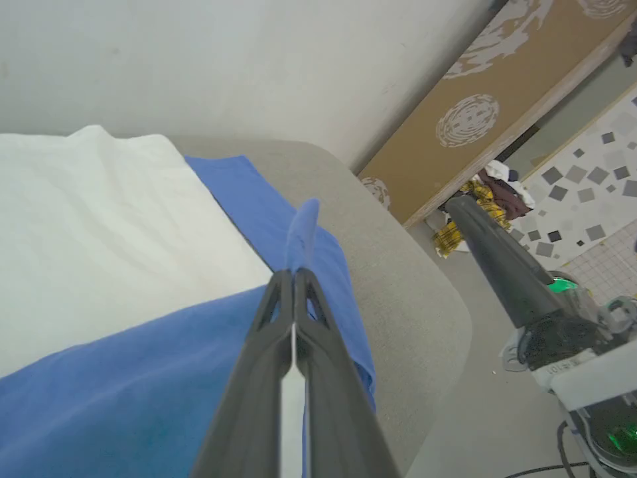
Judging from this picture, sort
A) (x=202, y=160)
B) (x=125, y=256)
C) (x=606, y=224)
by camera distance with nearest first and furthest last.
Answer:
(x=125, y=256), (x=202, y=160), (x=606, y=224)

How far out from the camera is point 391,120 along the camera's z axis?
41.49 inches

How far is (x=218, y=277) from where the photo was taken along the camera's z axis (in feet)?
1.005

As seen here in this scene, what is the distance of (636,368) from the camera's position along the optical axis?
14.7cm

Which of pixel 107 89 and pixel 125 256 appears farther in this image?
pixel 107 89

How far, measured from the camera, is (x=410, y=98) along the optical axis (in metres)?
1.024

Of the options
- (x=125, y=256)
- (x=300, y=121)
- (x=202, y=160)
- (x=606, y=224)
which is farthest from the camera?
(x=606, y=224)

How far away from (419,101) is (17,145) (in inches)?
41.16

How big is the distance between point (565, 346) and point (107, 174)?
0.399 m

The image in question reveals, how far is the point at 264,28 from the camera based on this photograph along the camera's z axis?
0.561m

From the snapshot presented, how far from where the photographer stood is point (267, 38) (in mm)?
579

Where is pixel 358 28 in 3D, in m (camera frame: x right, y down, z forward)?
(0.082, -0.434, 0.685)

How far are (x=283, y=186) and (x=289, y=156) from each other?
0.108 metres

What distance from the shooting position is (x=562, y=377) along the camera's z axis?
165 millimetres

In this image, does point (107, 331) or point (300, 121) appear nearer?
point (107, 331)

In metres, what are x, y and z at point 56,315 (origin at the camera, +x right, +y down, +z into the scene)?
(-0.180, 0.052, 0.212)

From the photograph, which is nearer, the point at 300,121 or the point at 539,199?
the point at 300,121

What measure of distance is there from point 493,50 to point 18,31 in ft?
3.294

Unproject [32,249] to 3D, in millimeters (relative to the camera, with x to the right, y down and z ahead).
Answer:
(-217, 8, 233)

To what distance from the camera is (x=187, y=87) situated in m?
0.557

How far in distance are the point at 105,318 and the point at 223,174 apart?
10.09 inches

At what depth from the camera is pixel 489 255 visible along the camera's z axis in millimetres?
198

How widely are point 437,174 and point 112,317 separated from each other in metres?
0.985
